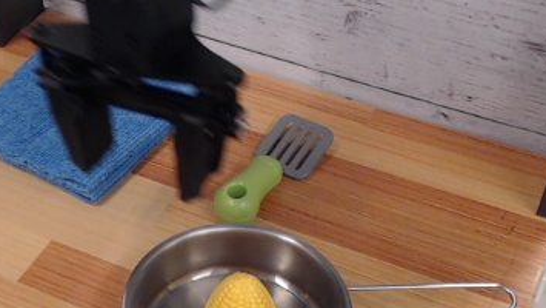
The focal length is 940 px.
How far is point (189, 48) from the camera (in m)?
0.40
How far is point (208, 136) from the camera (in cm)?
39.3
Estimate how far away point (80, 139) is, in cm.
43.0
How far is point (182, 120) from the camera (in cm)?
38.8
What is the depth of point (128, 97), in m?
0.41
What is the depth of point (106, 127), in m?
0.45
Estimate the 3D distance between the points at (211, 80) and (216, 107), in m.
0.02
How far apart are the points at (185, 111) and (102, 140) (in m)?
0.07
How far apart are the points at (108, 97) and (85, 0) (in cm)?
5.3
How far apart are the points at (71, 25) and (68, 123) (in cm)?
4.4
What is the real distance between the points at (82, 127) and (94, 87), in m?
0.02
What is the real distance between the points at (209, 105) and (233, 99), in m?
0.01
